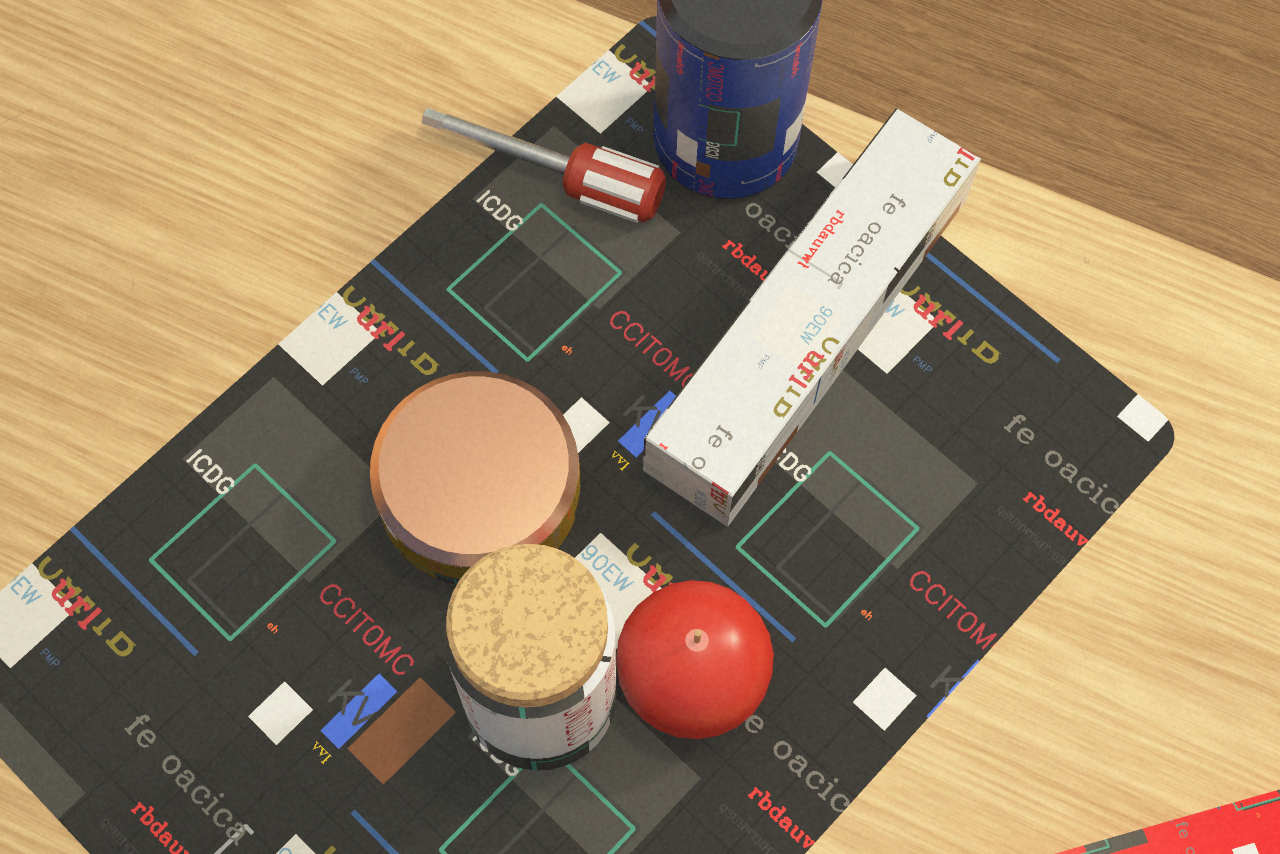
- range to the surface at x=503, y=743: 710 millimeters.
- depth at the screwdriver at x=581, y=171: 825 millimeters.
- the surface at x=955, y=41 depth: 1806 millimeters.
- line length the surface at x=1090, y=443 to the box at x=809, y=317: 135 millimeters.
